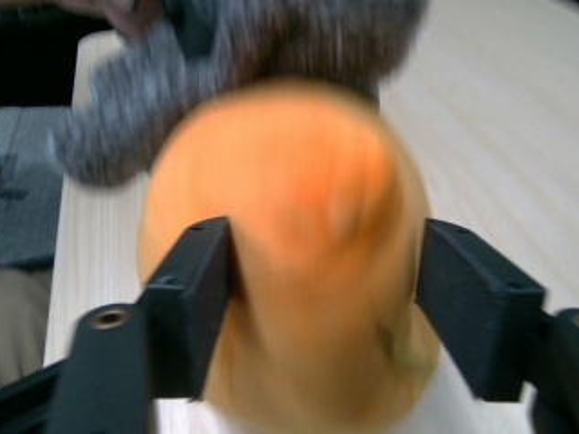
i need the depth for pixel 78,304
Pixel 78,304 sits about 21.7 centimetres away.
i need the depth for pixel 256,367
Pixel 256,367 sits about 9.6 centimetres away.
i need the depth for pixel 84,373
Pixel 84,373 sits about 5.2 centimetres away.
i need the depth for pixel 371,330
Pixel 371,330 sits about 11.6 centimetres away.
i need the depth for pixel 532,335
Pixel 532,335 sits about 7.0 centimetres away.
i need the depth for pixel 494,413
Pixel 494,413 sits about 18.0 centimetres away.
